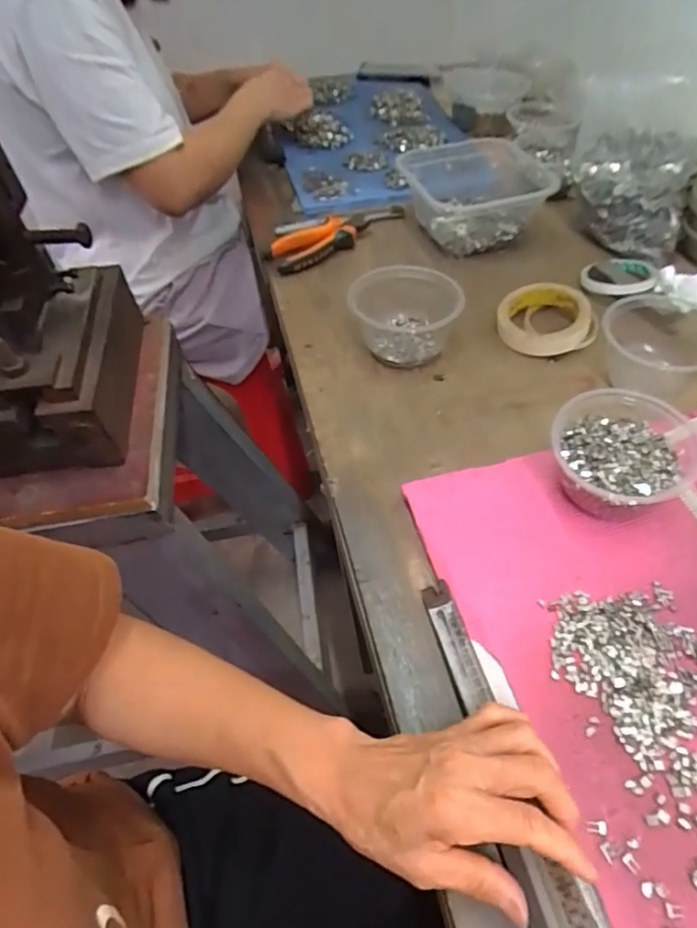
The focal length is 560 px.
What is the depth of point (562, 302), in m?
0.611
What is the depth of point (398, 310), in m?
0.563
